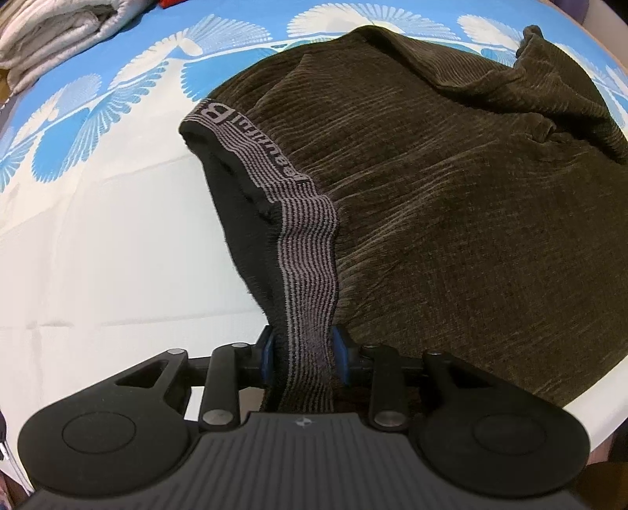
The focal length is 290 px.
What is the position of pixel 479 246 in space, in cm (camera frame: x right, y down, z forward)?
(11.9, -1.3, 17.7)

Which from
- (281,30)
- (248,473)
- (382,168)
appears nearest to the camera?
(248,473)

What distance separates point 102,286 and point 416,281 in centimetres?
24.6

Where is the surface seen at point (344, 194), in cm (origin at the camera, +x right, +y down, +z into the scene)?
(2.5, -4.7, 19.3)

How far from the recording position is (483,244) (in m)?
0.18

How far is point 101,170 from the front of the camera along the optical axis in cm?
25.7

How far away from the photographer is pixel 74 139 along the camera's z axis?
291mm

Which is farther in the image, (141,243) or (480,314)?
(141,243)

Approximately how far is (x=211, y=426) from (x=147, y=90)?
1.369 feet

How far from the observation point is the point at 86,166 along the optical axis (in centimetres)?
26.5

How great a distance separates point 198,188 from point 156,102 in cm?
17.5

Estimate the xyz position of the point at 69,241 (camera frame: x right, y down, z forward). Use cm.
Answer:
(-24.4, -2.4, 22.8)

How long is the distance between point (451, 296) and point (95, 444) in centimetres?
18.8

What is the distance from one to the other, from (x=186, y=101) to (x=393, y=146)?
241 mm

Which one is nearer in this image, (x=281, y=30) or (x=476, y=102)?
(x=476, y=102)

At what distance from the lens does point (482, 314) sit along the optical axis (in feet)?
0.54

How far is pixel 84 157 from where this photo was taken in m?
0.27

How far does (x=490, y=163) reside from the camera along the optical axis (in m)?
0.19

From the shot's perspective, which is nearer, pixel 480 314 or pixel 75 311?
pixel 480 314

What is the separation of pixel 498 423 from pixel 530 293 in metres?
0.16

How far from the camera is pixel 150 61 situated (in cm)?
33.9

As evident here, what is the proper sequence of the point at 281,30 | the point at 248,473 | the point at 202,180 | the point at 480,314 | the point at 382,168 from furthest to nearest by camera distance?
the point at 281,30
the point at 202,180
the point at 382,168
the point at 480,314
the point at 248,473

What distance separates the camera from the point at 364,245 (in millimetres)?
182
